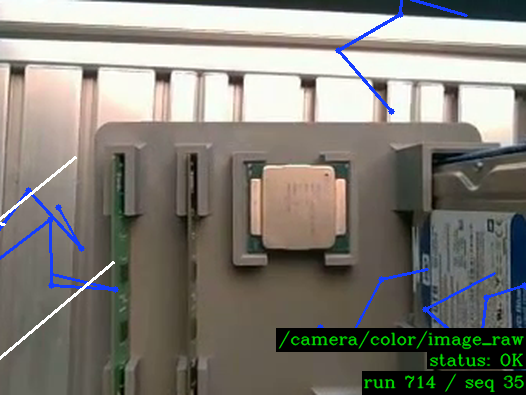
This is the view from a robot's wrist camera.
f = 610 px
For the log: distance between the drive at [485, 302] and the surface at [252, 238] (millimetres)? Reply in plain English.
116 mm

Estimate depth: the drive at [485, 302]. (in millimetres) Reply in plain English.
Approximately 248 mm.

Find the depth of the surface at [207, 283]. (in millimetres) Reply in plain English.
About 322 mm from the camera.

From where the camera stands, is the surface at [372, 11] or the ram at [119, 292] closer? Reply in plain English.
Closer: the ram at [119, 292]

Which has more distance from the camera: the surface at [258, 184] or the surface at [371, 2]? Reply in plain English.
The surface at [371, 2] is further away.

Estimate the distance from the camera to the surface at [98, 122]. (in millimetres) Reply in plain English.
The surface at [98, 122] sits about 324 mm away.

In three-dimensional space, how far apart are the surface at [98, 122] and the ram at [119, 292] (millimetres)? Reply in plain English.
Best guess: 93 mm.

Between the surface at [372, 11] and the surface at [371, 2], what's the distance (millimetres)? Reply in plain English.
Close to 19 mm.

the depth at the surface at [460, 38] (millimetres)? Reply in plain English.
It's 345 mm away.

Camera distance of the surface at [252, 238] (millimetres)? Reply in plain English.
Estimated at 314 mm.

